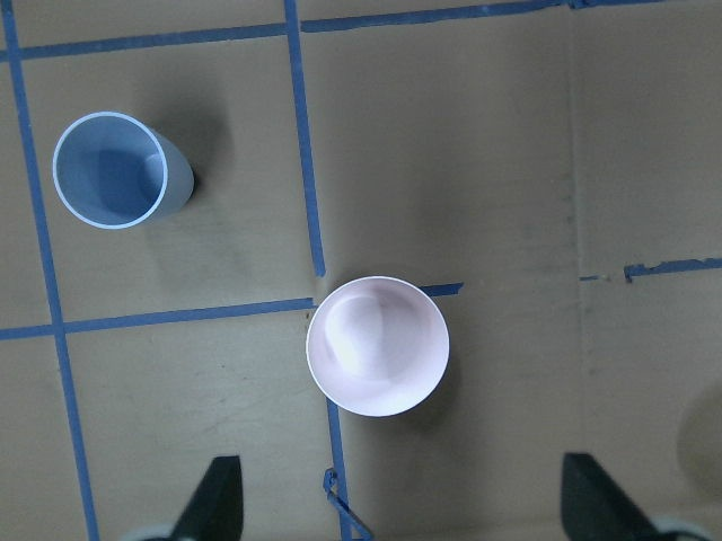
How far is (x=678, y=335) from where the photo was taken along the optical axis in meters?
0.482

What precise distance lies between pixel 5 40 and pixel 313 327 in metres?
0.357

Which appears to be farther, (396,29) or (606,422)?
(606,422)

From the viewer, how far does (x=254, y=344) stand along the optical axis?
474 mm

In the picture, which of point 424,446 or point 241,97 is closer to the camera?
point 241,97

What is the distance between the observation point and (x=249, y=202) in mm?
460

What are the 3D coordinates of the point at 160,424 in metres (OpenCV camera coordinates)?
(-0.189, 0.143, 0.481)

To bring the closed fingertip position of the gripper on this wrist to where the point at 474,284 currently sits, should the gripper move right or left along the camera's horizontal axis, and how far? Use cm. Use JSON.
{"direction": "right", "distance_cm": 8.6}

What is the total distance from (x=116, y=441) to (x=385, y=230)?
315mm

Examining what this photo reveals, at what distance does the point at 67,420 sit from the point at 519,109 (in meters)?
0.495

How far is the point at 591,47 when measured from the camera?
1.473ft

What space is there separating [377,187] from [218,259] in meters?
0.155

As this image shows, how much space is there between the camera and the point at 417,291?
16.94 inches

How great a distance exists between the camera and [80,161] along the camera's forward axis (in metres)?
0.379

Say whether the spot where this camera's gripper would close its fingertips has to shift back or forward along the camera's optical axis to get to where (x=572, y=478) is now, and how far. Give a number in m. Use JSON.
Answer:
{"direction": "back", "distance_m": 0.023}

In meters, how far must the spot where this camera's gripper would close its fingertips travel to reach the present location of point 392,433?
0.340

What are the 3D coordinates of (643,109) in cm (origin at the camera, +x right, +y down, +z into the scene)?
(24.3, -14.0, 45.6)

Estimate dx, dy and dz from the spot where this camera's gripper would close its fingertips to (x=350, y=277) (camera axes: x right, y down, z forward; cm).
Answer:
(-2.6, -5.1, 30.9)

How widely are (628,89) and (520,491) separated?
0.381 metres

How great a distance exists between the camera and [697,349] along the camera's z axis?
48.4 cm

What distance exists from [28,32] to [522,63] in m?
0.421

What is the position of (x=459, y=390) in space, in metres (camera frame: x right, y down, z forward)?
(0.087, 0.112, 0.484)

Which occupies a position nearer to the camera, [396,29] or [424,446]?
[396,29]

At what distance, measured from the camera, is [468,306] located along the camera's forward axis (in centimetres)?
47.5

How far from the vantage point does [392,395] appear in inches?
17.94
